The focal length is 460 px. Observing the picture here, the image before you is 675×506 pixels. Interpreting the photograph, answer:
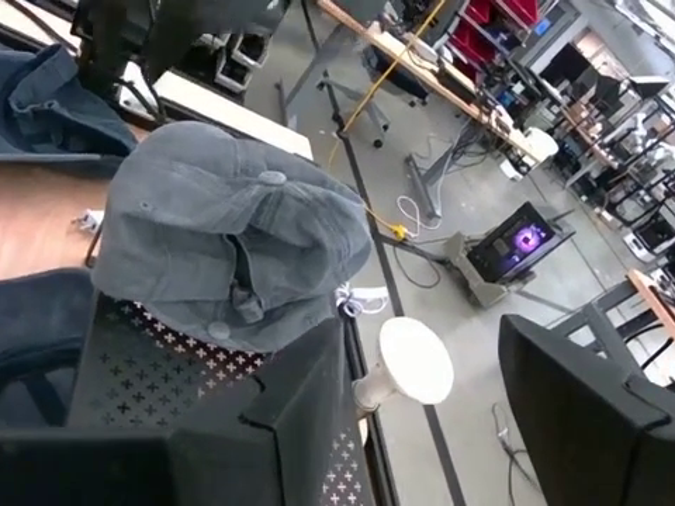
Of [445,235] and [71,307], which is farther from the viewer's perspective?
[445,235]

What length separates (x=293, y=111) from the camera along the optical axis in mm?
2910

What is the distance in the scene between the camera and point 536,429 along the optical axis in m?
0.083

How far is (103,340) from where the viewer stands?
0.319 m

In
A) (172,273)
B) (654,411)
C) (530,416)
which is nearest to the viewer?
(654,411)

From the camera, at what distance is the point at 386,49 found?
92.50 inches

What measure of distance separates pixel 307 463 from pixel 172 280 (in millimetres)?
276

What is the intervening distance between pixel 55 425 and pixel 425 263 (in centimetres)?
255.7

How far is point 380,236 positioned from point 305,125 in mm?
917

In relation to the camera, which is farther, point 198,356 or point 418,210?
point 418,210

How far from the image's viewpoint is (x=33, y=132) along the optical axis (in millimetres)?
556

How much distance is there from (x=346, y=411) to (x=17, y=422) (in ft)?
0.866

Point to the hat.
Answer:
(225, 239)

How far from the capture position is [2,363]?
15.31 inches

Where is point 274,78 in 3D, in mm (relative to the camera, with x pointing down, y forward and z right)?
(-1176, 3091, -414)

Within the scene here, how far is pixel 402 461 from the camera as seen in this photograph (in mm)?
1751

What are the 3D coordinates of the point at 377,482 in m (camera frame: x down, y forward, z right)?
(0.269, 0.523, 0.047)

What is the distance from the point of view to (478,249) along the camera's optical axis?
289.9 cm
